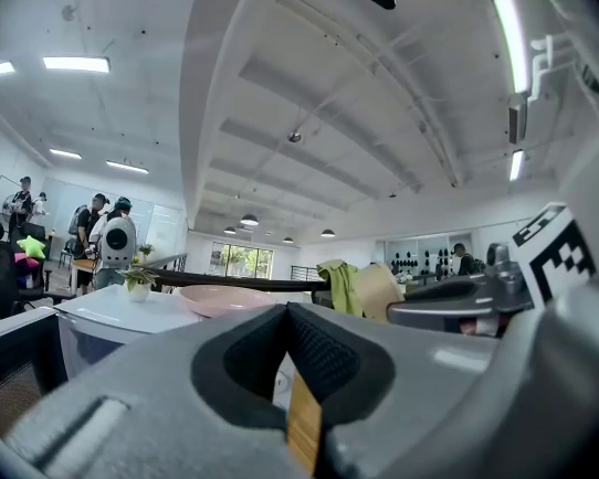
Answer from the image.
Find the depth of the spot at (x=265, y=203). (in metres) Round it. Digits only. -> 5.46
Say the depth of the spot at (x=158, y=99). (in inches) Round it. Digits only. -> 67
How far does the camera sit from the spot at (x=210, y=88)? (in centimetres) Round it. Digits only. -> 73
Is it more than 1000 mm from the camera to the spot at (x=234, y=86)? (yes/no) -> yes
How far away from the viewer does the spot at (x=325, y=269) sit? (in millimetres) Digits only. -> 1227
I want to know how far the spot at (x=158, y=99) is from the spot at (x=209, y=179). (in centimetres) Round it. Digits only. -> 275
